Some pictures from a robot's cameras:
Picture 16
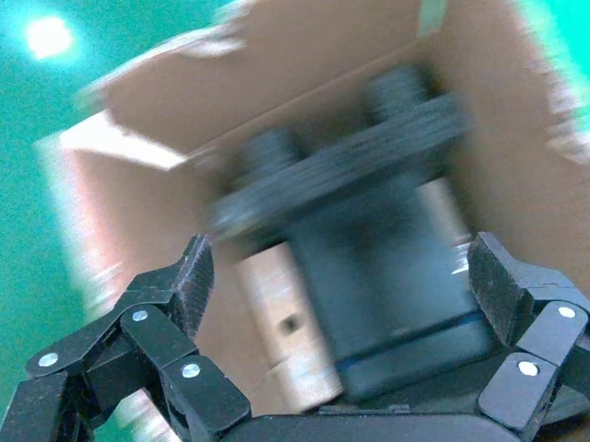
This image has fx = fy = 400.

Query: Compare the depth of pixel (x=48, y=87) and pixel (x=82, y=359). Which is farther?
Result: pixel (x=48, y=87)
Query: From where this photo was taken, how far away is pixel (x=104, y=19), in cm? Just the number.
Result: 45.7
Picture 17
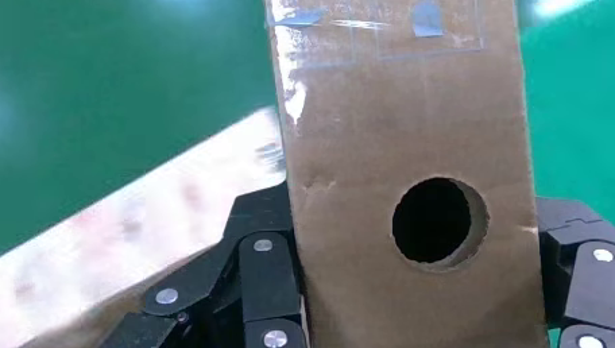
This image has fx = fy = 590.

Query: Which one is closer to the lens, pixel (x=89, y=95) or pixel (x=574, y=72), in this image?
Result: pixel (x=574, y=72)
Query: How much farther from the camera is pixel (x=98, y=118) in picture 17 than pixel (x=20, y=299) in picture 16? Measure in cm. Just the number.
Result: 20.9
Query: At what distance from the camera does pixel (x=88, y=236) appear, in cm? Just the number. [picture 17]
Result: 64.1
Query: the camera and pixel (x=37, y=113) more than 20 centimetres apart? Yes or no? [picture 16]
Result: yes
